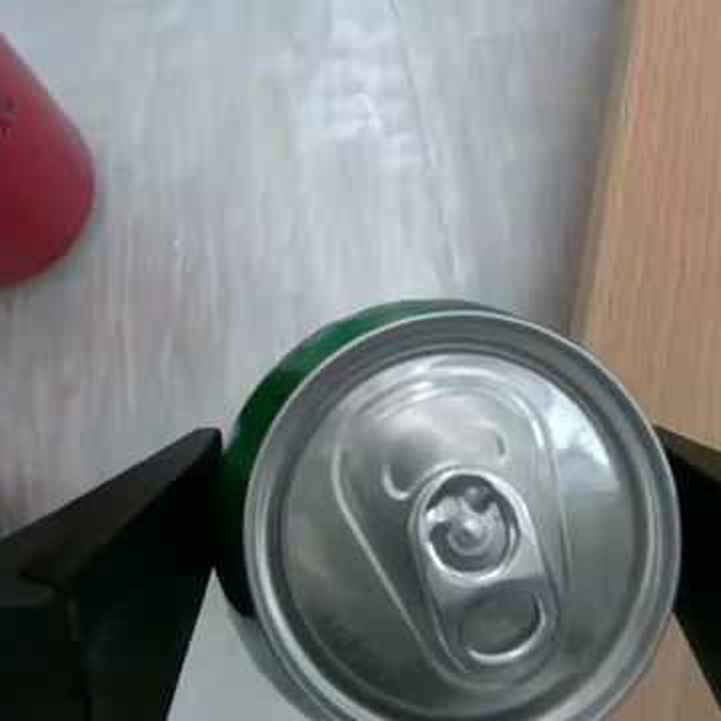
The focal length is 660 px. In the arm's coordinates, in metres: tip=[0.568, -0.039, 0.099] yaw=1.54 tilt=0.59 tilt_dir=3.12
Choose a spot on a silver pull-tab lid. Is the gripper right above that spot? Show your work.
Silver pull-tab lid: pixel (459, 509)
Spot straight below the gripper: (427, 472)
Gap right in the picture ≈ 0.001 m
Gap up in the picture ≈ -0.006 m
Picture right, in the arm's axes = (cos(yaw), sin(yaw)) = (cos(1.54), sin(1.54)) = (0.031, 1.000)
Picture up, in the arm's axes = (-sin(yaw), cos(yaw)) = (-1.000, 0.031)
Move = gap right · picture right + gap up · picture up = 0.001 · (0.031, 1.000) + (-0.006) · (-1.000, 0.031) = (0.006, 0.001) m
New position = tip + move = (0.568, -0.039) + (0.006, 0.001) = (0.574, -0.038) m
Length of the move = √(0.006² + 0.001²) = 0.006 m
Lined up (within 0.02 m)? 0.006 < 0.02, so yes
